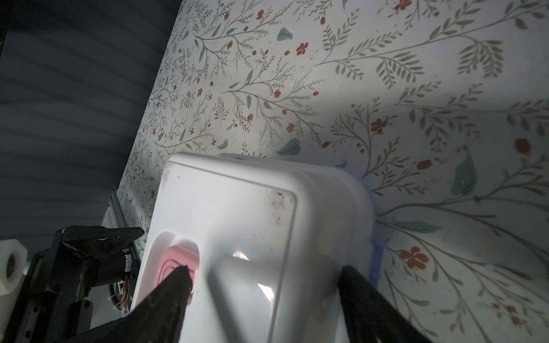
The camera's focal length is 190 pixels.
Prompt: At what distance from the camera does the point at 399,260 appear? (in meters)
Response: Looks like 0.152m.

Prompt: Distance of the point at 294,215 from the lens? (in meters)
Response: That's 0.076m.

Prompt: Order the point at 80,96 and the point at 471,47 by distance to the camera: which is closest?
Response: That's the point at 471,47.

